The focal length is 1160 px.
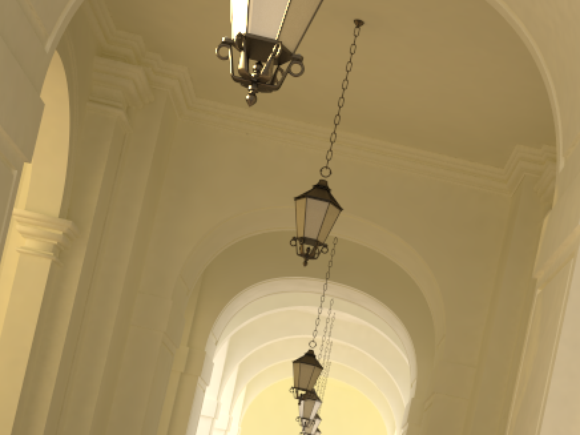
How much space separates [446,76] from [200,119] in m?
3.95

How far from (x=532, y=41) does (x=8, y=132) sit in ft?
11.7

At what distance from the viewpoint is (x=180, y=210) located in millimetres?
15639

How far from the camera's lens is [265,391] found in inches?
1637

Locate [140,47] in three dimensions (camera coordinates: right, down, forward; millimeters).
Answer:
(-1702, -1895, 14410)

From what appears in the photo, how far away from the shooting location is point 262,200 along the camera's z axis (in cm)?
1565

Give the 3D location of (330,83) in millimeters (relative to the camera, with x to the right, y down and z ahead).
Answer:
(486, -1514, 14169)

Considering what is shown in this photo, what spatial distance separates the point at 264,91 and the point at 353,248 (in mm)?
14772

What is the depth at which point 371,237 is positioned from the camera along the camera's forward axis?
16303 mm

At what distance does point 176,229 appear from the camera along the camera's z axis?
51.1 feet

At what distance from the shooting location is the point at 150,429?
51.5 ft

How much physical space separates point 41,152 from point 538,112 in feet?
18.0

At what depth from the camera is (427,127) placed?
14731 millimetres

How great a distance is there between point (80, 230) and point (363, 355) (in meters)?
19.6

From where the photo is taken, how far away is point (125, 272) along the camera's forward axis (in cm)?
1443

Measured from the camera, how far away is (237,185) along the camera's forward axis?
15.7 metres

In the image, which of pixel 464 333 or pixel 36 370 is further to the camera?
pixel 464 333

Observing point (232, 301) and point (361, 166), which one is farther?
point (232, 301)

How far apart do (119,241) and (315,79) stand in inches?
119

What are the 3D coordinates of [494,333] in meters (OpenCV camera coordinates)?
(2.48, 1.37, 14.13)

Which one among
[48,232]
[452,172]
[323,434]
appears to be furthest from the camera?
[323,434]

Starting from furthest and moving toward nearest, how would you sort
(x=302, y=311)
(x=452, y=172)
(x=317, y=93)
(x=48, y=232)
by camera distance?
(x=302, y=311) > (x=452, y=172) > (x=317, y=93) > (x=48, y=232)

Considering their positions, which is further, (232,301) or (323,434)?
(323,434)
